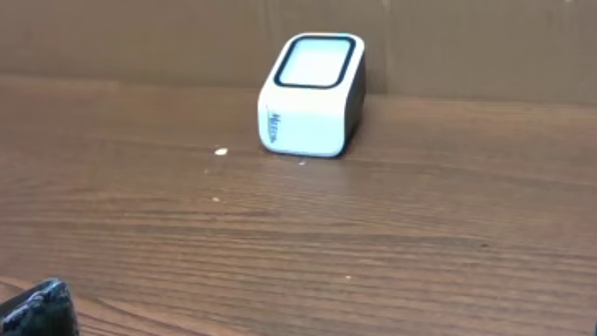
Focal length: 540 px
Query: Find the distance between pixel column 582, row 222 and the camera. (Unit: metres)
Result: From the lens, pixel column 582, row 222 is about 0.408 meters away.
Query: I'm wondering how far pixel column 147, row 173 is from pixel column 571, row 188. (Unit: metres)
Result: As the crow flies, pixel column 571, row 188 to pixel column 147, row 173 is 0.393 meters.
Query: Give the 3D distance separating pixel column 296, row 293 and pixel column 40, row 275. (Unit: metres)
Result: The Euclidean distance from pixel column 296, row 293 to pixel column 40, row 275 measures 0.199 meters.
